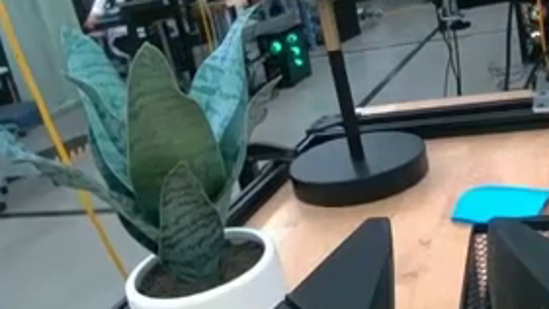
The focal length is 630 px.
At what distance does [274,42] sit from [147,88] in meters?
4.631

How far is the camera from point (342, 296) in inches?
2.96

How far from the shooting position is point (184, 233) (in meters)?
0.390

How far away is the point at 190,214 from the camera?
1.252 ft

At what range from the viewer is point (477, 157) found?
67.4cm

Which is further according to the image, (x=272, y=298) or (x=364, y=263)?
(x=272, y=298)

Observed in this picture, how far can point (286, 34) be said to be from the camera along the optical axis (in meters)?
4.870

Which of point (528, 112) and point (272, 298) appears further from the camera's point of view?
point (528, 112)

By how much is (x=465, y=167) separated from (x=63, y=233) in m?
2.971

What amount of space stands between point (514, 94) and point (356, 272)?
78.5cm

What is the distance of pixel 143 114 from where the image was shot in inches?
13.26

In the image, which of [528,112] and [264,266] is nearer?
[264,266]

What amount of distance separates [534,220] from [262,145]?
42.7 cm

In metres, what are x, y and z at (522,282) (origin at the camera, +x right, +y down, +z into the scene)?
(0.033, 0.017, 0.080)

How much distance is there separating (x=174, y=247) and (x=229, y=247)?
6.4 centimetres

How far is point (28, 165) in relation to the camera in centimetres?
36.7

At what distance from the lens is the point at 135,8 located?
4879mm

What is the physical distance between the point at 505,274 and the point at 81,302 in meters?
2.637

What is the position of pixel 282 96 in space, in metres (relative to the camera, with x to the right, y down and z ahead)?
(0.075, -0.435, 4.807)

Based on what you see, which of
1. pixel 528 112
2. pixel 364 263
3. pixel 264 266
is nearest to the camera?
pixel 364 263

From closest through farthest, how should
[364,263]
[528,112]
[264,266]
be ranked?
[364,263]
[264,266]
[528,112]

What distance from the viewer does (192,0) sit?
496.5cm

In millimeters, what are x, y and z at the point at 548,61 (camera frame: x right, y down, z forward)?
(366, -124, 800)
